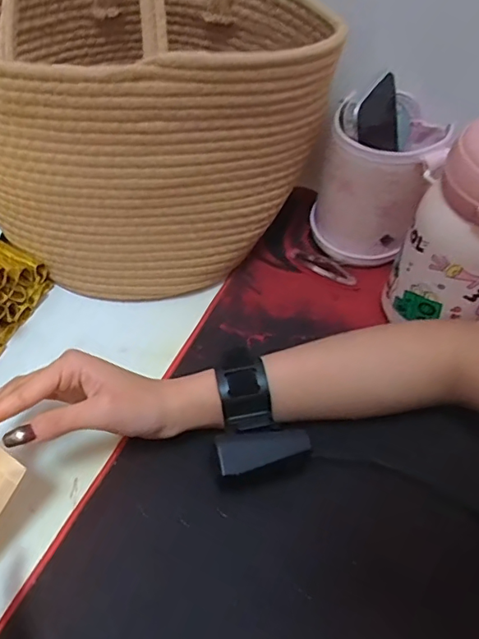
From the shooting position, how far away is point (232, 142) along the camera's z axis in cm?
42.0

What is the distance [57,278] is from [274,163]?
21.7cm

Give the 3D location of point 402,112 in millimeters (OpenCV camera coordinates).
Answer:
(142, -182, 507)

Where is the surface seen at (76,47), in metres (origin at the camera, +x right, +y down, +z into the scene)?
(-0.153, -0.254, 0.508)

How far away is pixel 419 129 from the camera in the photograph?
20.00 inches

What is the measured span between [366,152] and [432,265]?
4.11 inches

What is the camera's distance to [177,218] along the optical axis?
45.1 cm

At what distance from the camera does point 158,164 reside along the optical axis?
1.358 feet

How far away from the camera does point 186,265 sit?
481mm

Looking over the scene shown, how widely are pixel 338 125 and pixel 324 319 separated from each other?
16.3 centimetres

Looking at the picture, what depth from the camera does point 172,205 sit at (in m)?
0.442

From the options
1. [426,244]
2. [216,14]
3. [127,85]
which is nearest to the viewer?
[127,85]

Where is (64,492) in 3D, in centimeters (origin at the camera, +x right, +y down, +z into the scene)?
(-13.1, 13.0, 39.0)

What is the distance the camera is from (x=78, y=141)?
0.400 m

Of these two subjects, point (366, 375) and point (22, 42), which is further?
point (22, 42)

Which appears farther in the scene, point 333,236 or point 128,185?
point 333,236

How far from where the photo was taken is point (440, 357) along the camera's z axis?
15.24 inches

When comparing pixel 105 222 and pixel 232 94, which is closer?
pixel 232 94

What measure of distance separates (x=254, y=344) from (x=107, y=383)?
16.0 centimetres

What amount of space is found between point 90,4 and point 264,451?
41.6 cm

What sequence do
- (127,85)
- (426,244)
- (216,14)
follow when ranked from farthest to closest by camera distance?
(216,14), (426,244), (127,85)

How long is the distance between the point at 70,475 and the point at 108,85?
28.1 cm

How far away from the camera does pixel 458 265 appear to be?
40.4cm
